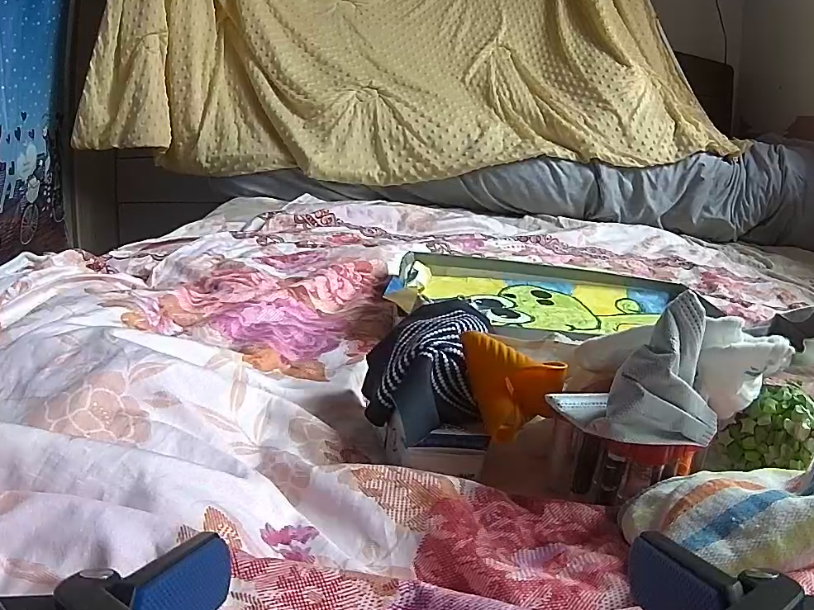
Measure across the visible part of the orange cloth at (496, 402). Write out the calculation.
Actual size ≈ 5.1 cm
Edge pixels: (485, 432), (517, 351)
Size in pixels = √((517 - 485)² + (432 - 351)²) = 87 px
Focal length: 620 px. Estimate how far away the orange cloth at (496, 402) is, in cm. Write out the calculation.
Distance from the camera = focal length · actual size / size in pixels = 620 · 5.1 / 87 = 36.3 cm
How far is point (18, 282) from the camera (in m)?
0.494
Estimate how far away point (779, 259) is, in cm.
115.9
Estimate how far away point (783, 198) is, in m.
1.246
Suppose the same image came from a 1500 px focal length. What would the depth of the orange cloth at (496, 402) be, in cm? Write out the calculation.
Distance from the camera = focal length · actual size / size in pixels = 1500 · 5.1 / 87 = 87.9 cm
